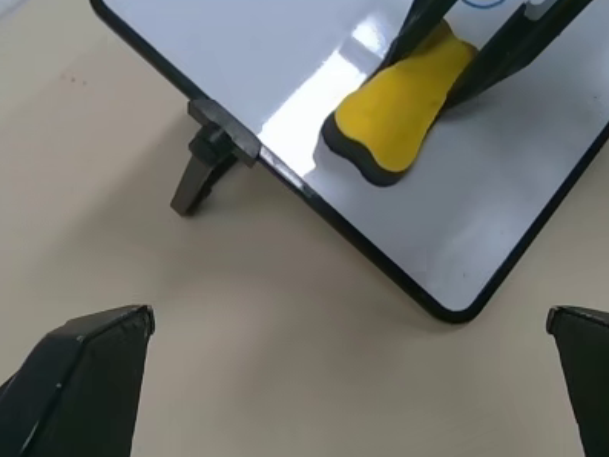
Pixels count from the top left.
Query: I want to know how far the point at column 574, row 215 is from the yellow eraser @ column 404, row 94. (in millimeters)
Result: 87 mm
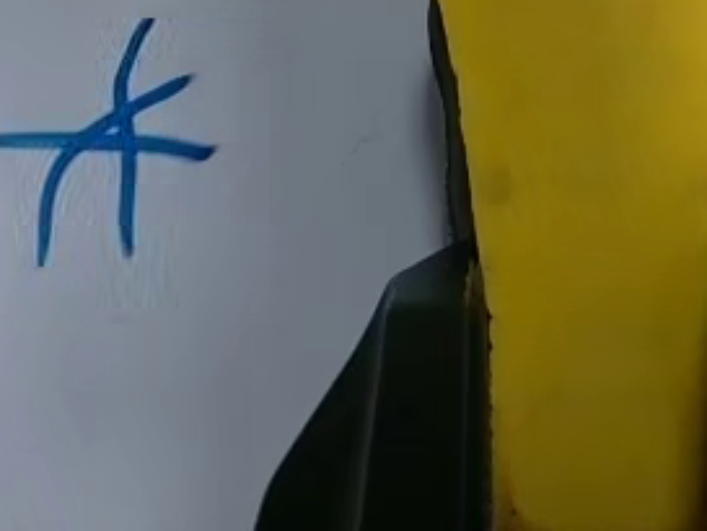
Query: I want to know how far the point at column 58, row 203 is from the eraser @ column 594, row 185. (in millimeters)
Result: 69 mm
